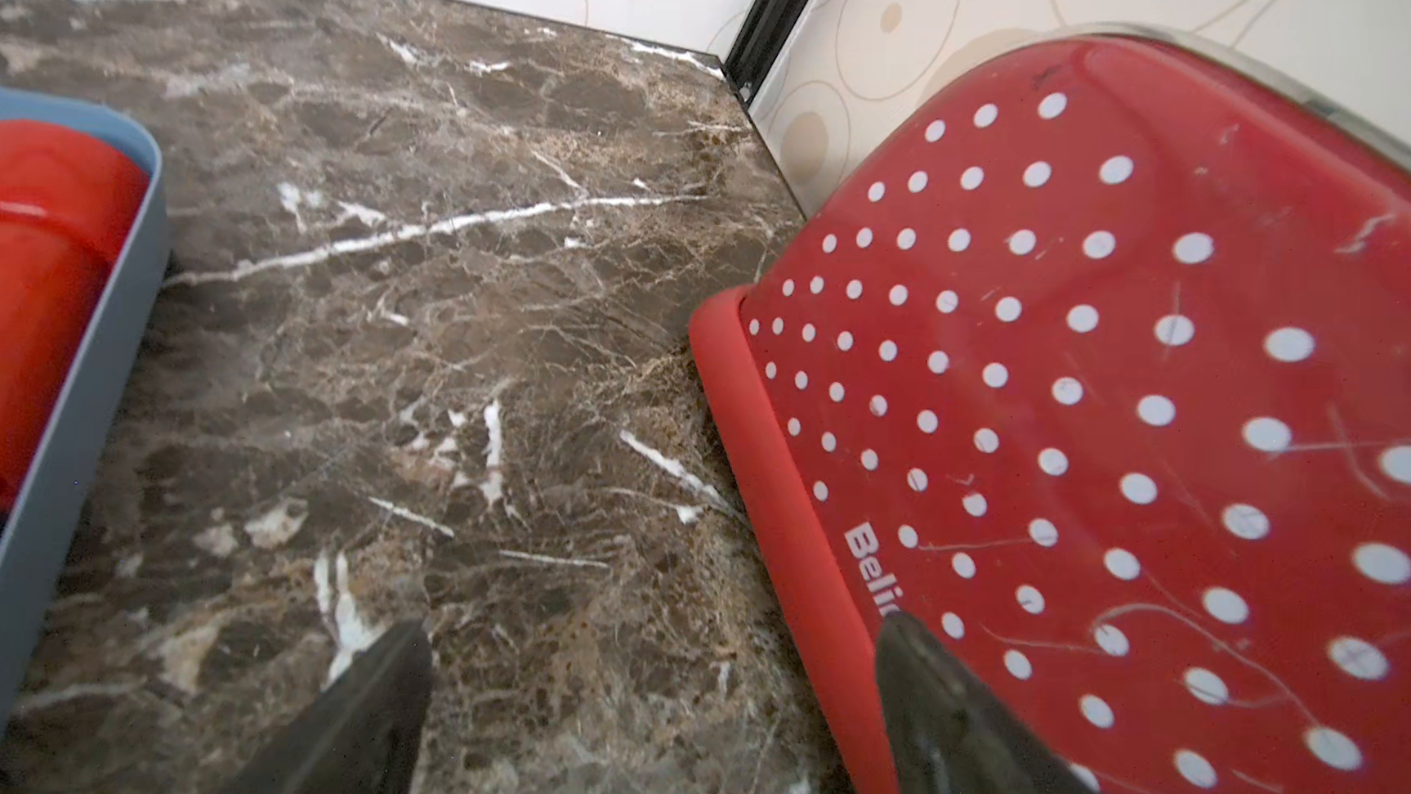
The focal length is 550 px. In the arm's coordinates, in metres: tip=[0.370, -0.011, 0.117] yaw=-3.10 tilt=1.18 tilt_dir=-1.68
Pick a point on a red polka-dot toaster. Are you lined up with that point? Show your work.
Red polka-dot toaster: at (1101, 398)
Spot straight below the gripper: (539, 724)
Offset right in the image ≈ 0.101 m
Offset up in the image ≈ 0.052 m
Image right, in the arm's axes = (cos(yaw), sin(yaw)) = (cos(-3.10), sin(-3.10)) = (-0.999, -0.042)
Image up, in the arm's axes = (-sin(yaw), cos(yaw)) = (0.042, -0.999)
Move = offset right × image right + offset up × image up = 0.101 × (-0.999, -0.042) + 0.052 × (0.042, -0.999) = (-0.099, -0.056) m
New position = tip + move = (0.370, -0.011) + (-0.099, -0.056) = (0.271, -0.067) m
Length of the move = √((-0.099)² + (-0.056)²) = 0.114 m
Lined up (within 0.02 m)? 0.114 ≥ 0.02, so no
